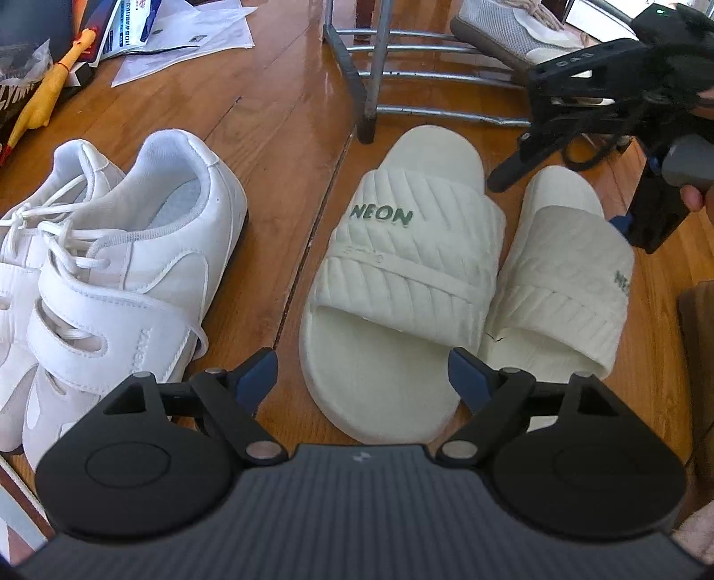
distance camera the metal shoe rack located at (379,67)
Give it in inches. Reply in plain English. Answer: Roughly 9.0 in.
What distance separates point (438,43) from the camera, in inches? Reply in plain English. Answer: 17.1 in, roughly.
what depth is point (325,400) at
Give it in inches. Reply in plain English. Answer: Close to 6.7 in.
